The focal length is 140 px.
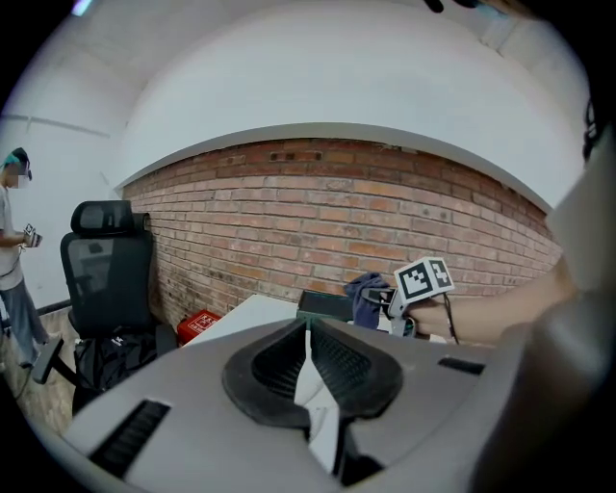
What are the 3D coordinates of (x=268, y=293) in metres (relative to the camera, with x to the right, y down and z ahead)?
(-0.186, 0.218, 0.642)

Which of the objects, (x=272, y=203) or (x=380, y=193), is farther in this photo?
(x=272, y=203)

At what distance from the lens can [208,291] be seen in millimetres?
731

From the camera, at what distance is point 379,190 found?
1.647ft

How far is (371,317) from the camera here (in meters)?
0.292

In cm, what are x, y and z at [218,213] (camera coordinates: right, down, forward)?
(-45.2, -16.7, 65.9)

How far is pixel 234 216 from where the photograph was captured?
25.22 inches

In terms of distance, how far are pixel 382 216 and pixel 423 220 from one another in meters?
0.174

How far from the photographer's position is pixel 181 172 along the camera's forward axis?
704mm

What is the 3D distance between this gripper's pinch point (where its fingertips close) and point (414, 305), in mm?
215

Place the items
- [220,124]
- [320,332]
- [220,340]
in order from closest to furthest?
[220,340]
[320,332]
[220,124]

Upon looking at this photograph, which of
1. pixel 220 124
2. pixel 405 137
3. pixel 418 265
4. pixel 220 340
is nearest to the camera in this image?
pixel 220 340

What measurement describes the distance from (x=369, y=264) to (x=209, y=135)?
0.879 m

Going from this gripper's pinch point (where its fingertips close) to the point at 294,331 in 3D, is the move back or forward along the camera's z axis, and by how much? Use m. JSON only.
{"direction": "back", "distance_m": 0.022}

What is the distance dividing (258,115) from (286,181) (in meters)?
0.288

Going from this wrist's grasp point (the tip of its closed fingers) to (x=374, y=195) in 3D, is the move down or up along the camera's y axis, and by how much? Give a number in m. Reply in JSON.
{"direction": "up", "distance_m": 0.246}

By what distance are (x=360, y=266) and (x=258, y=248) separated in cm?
43.9

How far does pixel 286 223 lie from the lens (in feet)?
1.937

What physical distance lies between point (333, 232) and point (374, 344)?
0.504m

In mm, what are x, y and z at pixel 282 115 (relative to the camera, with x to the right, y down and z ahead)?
(-90, -461, 404)

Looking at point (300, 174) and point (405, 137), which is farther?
point (300, 174)

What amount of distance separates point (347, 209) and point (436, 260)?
373 millimetres

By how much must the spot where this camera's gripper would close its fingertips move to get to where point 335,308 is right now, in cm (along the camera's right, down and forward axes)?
(8.6, 16.3, 36.5)

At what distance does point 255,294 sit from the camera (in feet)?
2.158

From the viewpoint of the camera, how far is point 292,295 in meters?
0.617

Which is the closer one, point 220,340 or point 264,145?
point 220,340

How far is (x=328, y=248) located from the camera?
1.852 feet
